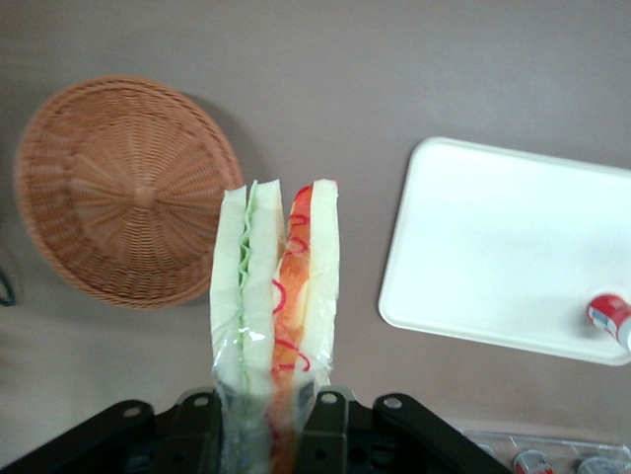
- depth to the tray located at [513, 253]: 52 centimetres.
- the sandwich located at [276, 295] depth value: 13 centimetres.
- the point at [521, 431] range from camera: 59 centimetres.
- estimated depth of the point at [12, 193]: 54 centimetres.
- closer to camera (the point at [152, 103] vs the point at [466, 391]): The point at [152, 103].
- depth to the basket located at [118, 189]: 52 centimetres.
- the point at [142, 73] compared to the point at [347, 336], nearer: The point at [142, 73].
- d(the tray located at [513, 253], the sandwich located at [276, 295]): 48 centimetres.
